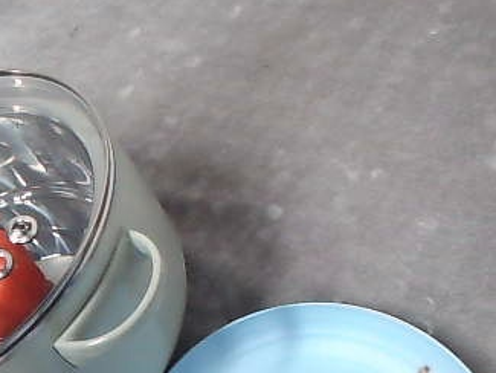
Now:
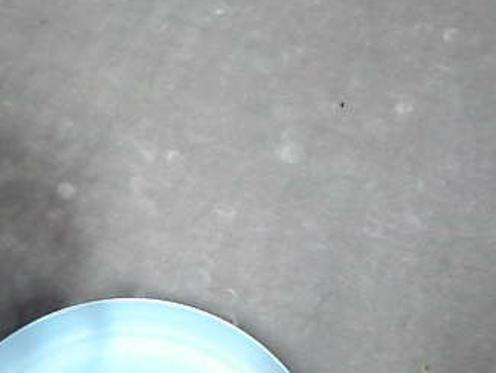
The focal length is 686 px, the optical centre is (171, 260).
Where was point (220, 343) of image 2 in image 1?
[407, 347]
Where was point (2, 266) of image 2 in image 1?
[217, 280]
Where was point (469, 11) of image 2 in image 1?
out of view
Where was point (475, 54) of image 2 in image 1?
out of view
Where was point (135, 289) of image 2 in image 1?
[331, 298]
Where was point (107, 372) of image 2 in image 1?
[300, 371]
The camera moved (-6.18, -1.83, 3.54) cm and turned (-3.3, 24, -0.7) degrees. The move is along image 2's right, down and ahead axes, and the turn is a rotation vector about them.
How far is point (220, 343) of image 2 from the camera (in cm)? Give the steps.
Same point in image 1: (407, 347)
Lens distortion: small
With the camera's turn undone = (407, 347) rotated by (3.3, -24, 0.7) degrees = (110, 304)
Parallax in x = 110 − 220 = -110 px
Pixels from centre = 110 − 171 = -61 px
Depth = (focal length × move right − pixels from centre × move ahead) / parallax = (686 × (-6.18) − (-61) × 3.54) / (-110) = (-4239.48 − (-215.94)) / (-110) = -4023.54 / (-110) = 36.6 cm
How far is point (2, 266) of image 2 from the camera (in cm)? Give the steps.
Same point in image 1: (217, 280)
Lens distortion: small
With the camera's turn undone = (217, 280) rotated by (3.3, -24, 0.7) degrees = (-81, 239)
Parallax in x = -81 − 2 = -83 px
Pixels from centre = -81 − 171 = -252 px
Depth = (focal length × move right − pixels from centre × move ahead) / parallax = (686 × (-6.18) − (-252) × 3.54) / (-83) = (-4239.48 − (-892.08)) / (-83) = -3347.4 / (-83) = 40.3 cm
